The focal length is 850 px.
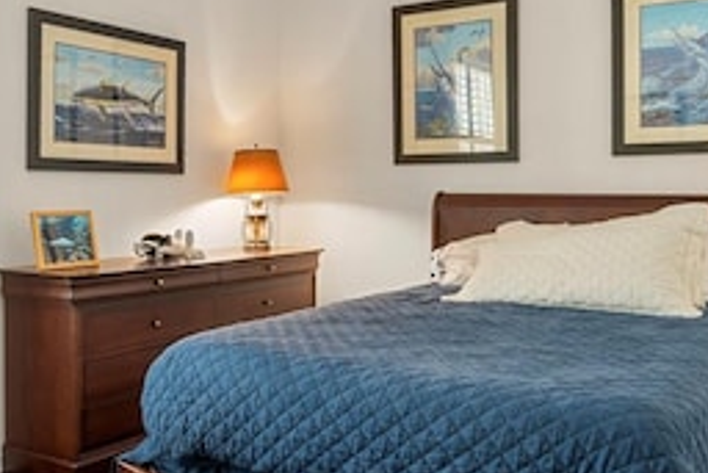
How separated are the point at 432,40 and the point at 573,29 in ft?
2.54

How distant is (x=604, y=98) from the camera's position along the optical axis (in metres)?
4.14

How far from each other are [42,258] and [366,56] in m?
2.18

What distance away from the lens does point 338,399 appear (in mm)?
2169

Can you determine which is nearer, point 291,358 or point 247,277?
point 291,358

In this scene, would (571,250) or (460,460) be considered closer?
(460,460)

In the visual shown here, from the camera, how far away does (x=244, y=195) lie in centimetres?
479

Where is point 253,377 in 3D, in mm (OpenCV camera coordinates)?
(-278, 382, 2333)

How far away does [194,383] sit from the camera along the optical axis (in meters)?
2.44

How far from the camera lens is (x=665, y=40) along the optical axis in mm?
3954

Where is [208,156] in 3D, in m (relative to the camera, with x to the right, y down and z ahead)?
(-0.81, -0.45, 4.72)

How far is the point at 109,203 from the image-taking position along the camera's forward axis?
4.09 metres

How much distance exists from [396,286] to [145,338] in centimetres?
163

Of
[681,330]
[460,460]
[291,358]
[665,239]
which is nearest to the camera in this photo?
[460,460]

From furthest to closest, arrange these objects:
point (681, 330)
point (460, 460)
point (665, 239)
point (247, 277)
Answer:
point (247, 277), point (665, 239), point (681, 330), point (460, 460)

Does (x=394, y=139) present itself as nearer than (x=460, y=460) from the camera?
No

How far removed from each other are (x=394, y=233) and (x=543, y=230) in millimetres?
1195

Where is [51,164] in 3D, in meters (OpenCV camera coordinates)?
(-1.36, -0.33, 3.76)

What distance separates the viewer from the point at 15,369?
3.53 metres

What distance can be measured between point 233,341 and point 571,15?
264 centimetres

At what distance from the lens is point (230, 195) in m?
4.78

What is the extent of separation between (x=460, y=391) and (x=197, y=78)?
306 centimetres

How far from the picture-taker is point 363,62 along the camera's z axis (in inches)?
191
